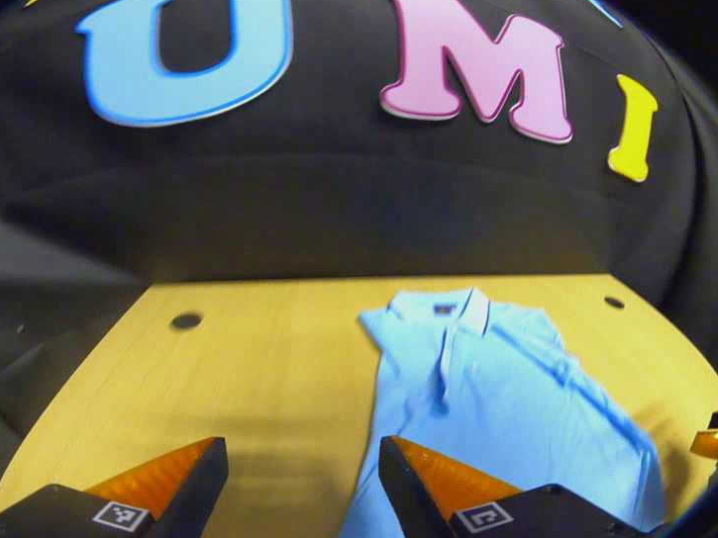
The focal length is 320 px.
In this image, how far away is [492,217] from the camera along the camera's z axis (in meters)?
0.50

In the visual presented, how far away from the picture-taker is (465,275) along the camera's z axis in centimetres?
58.1

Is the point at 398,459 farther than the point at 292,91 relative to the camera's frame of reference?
No

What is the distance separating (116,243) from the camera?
428 millimetres

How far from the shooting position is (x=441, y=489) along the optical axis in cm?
8.4

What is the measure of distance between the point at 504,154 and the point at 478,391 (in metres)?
0.38

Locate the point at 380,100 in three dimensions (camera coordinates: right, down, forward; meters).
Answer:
(0.037, -0.252, 0.366)

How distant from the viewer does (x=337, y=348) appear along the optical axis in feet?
1.30

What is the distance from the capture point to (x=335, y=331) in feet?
1.42

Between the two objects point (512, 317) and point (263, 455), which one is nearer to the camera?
point (263, 455)

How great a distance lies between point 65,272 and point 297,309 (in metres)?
0.44

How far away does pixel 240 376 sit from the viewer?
0.33 m

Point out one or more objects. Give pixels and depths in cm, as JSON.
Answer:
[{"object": "wooden table", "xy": [266, 383], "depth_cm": 32.7}, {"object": "light blue polo shirt", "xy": [496, 402], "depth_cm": 30.7}]

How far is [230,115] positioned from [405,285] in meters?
0.41

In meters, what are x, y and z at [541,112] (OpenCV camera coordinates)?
(0.303, -0.292, 0.388)

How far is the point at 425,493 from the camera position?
3.25 inches

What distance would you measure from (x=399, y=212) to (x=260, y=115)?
9.99 inches
